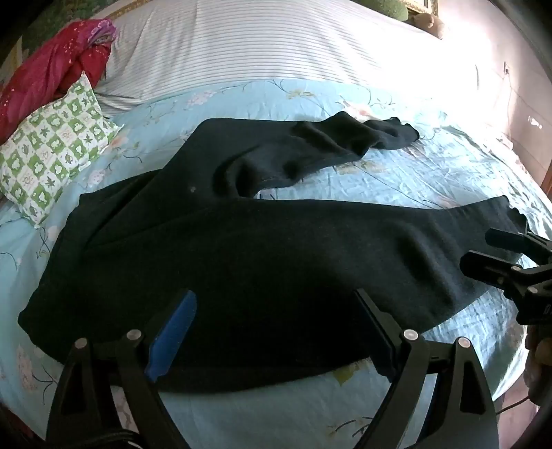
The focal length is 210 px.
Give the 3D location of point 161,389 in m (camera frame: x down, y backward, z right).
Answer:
(0.112, -0.105, -0.079)

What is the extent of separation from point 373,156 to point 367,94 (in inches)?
11.82

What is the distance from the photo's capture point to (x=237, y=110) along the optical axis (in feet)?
1.274

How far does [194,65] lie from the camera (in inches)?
15.78

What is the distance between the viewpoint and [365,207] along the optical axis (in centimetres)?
20.7

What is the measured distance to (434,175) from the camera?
10.47 inches

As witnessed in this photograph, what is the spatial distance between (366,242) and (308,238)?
0.184 feet

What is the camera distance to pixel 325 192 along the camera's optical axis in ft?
0.786

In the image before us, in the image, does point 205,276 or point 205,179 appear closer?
point 205,276

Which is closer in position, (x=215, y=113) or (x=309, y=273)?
(x=309, y=273)

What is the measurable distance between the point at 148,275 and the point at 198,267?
49 mm

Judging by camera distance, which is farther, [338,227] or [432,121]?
[432,121]

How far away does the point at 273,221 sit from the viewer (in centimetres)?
18.5

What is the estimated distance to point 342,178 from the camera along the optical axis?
25.6cm

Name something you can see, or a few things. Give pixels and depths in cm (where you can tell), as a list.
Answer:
- light-blue floral bedsheet (431, 165): 28.5 cm
- green-and-white checkered pillow (51, 148)
- striped white blanket (259, 45)
- red quilt (51, 76)

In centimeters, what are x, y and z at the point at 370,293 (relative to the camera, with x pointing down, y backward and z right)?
(4.8, -14.8, 7.7)

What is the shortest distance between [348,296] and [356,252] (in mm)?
44

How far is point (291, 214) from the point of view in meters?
0.189
